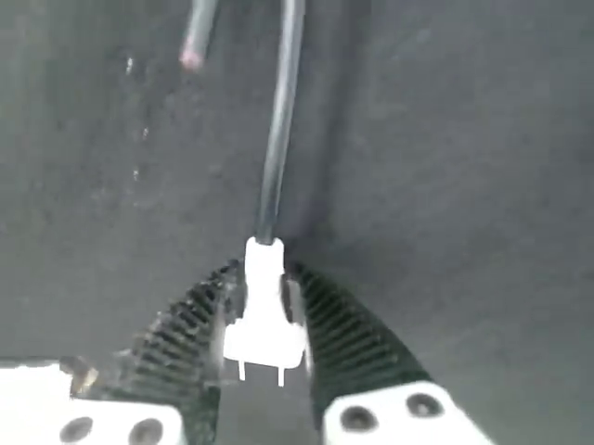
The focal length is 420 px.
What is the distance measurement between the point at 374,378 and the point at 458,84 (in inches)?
2.96

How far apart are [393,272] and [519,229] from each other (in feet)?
0.13

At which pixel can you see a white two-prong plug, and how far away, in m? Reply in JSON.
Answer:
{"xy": [264, 324], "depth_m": 0.125}

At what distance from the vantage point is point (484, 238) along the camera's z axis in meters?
0.13

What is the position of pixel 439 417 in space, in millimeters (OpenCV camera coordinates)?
(26, 36, 76)

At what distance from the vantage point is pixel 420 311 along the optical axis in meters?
0.15

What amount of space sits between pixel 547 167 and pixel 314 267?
0.245ft

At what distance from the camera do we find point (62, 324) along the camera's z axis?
167 millimetres

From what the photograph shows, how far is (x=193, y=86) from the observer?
114 mm

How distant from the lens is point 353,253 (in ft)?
0.45

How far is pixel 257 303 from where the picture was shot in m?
0.12

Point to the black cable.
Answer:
(279, 130)

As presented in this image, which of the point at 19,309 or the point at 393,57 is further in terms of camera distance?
the point at 19,309

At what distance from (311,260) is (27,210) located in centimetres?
9.6

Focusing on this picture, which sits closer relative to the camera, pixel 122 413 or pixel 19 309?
pixel 122 413

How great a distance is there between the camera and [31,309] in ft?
0.54

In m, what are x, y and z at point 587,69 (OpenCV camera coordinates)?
(0.073, -0.036, 0.104)

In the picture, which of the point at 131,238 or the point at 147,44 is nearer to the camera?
the point at 147,44

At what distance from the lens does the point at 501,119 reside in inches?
4.42
